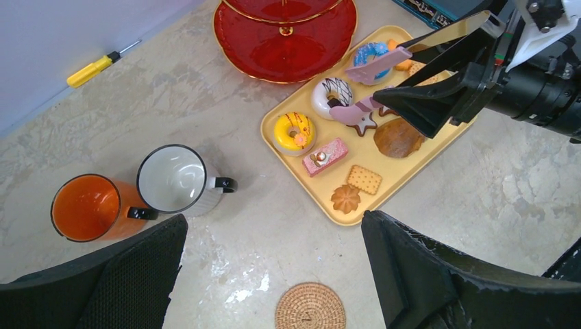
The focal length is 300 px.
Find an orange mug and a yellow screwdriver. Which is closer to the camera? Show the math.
Orange mug: at (99, 210), depth ~ 44.1 cm
Yellow screwdriver: at (91, 70), depth ~ 50.6 cm
Compare the depths: 44.1 < 50.6
Closer: orange mug
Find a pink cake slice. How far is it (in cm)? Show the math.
Pixel: (336, 151)
Opposite edges: (305, 167), (345, 145)
Size in the image = sqrt((345 - 305)**2 + (167 - 145)**2) = 46 px
Actual size ~ 6.8 cm
Depth = focal length * actual size / size in the image = 300 * 6.8 / 46 = 44.3 cm
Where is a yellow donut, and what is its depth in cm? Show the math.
Pixel: (295, 133)
Opposite edges: (294, 112), (294, 155)
Size in the image = 155 - 112 = 43 px
Actual size ~ 6.7 cm
Depth = focal length * actual size / size in the image = 300 * 6.7 / 43 = 46.7 cm
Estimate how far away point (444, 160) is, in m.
0.465
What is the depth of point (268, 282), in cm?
43.0
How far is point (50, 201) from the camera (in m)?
0.459
